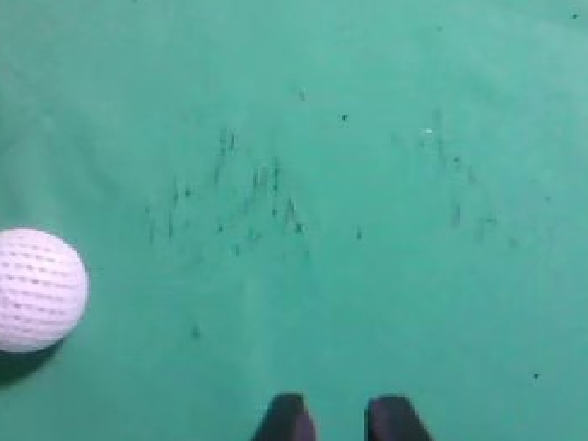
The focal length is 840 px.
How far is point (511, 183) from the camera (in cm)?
30.3
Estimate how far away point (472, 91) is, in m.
0.31
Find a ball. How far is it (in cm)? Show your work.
Location: (23, 284)
Edges: (22, 228), (22, 352)
Span in the image = 352 − 228 = 124 px
Actual span ≈ 4.0 cm
Distance = focal length × actual span / span in the image = 840 × 4.0 / 124 = 27.1 cm
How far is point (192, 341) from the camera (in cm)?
29.5
